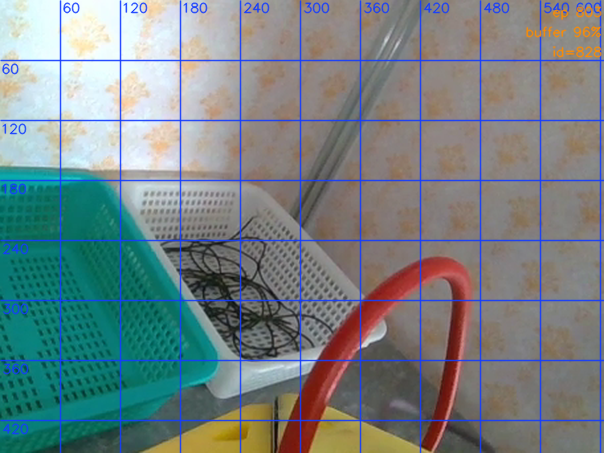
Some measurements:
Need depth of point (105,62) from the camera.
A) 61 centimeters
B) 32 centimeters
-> A)
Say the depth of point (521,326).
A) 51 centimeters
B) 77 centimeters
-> B)
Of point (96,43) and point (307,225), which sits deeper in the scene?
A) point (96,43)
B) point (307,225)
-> B)
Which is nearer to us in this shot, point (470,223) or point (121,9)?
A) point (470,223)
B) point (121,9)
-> B)
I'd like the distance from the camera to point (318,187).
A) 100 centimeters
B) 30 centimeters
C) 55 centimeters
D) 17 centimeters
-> A)
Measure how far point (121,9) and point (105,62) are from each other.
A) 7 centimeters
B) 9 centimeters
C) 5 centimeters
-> A)
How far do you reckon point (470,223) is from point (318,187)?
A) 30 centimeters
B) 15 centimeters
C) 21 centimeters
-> A)
